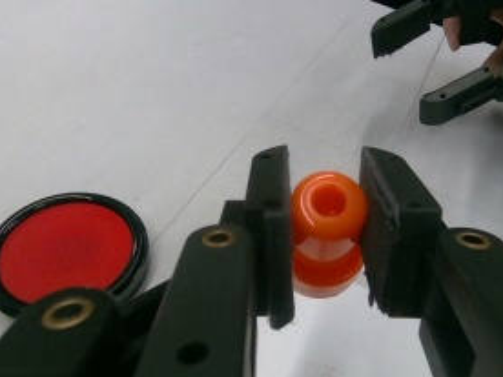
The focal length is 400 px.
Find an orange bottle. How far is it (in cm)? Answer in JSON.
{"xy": [327, 195], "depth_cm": 10.5}
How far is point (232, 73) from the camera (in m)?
0.303
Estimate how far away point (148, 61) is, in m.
0.294
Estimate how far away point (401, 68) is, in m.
0.355
